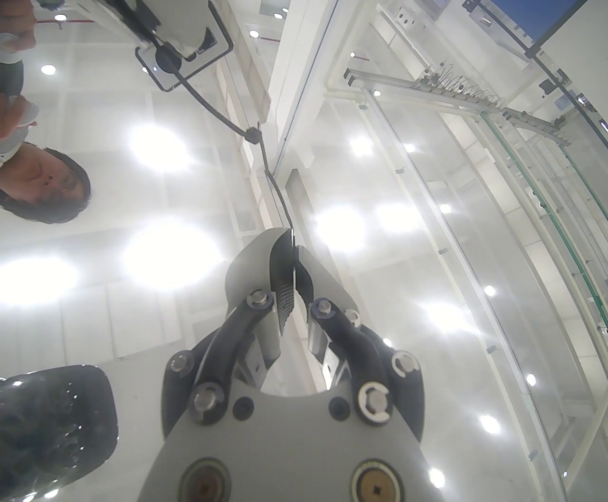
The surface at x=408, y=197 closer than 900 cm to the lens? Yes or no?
Yes.
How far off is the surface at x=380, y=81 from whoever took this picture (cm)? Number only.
419.8
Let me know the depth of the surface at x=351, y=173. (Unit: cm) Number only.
474.9
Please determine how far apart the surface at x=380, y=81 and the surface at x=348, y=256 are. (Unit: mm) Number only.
3418
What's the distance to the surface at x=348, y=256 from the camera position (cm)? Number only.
459.6
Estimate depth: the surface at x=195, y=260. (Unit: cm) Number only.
454.1
